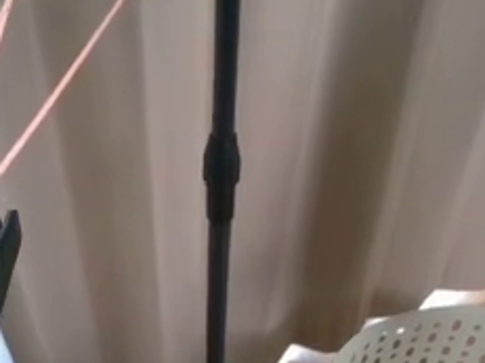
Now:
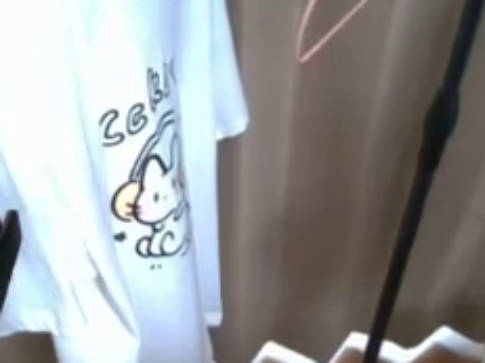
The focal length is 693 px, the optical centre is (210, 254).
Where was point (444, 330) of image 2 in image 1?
[294, 349]
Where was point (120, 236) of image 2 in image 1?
out of view
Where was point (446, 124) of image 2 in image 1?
[226, 170]
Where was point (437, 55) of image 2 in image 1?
[204, 72]
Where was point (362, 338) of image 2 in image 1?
out of view
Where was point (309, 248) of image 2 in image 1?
[119, 304]
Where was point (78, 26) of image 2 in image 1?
out of view
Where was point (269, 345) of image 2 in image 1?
out of view
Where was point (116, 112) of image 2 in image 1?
out of view
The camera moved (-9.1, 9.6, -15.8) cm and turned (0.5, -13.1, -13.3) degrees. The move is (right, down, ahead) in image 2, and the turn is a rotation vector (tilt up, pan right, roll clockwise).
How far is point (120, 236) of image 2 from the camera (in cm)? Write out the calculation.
Same point in image 1: out of view, so can't triangulate
Depth ≈ 83.9 cm
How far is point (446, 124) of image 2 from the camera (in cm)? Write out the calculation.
Same point in image 1: (226, 170)
Lens distortion: small
Without the rotation = (226, 170) rotated by (-0.5, 13.1, 13.3) degrees = (406, 198)
Disparity in y = 198 - 124 = 74 px
Pixels from centre = 198 - 254 = -56 px
Depth = (focal length · move down - pixels from centre · move ahead) / disparity = (693 · 9.6 - (-56) · (-15.8)) / 74 = (6652.8 - 884.8) / 74 = 5768 / 74 = 77.9 cm
